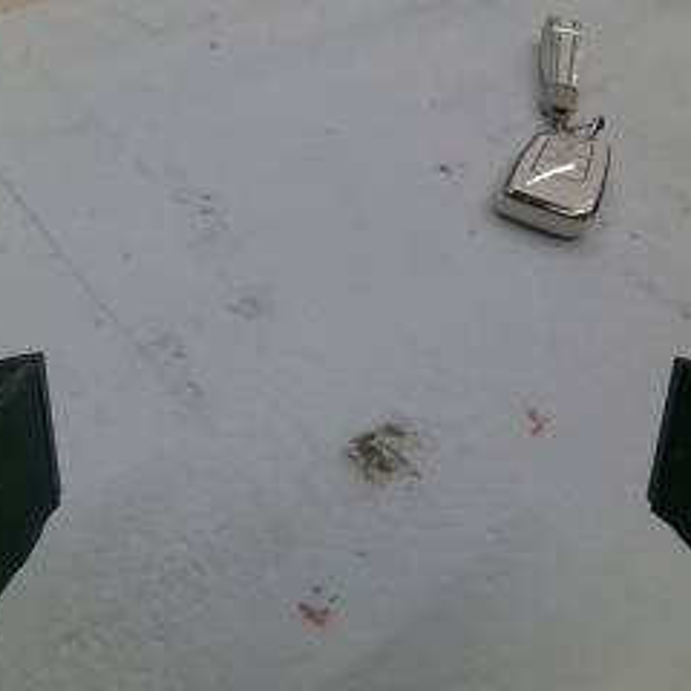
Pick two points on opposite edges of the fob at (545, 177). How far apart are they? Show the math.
True size ≈ 3.7 cm
Opposite edges: (515, 167), (600, 195)
Size in the image = √((600 − 515)² + (195 − 167)²) = 89 px
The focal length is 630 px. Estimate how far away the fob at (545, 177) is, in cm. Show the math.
Depth = focal length × true size / size in the image = 630 × 3.7 / 89 = 26.2 cm
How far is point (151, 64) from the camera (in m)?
0.335
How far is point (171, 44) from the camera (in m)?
0.351
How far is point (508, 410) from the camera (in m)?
0.213
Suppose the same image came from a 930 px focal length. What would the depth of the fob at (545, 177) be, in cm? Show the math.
Depth = focal length × true size / size in the image = 930 × 3.7 / 89 = 38.7 cm
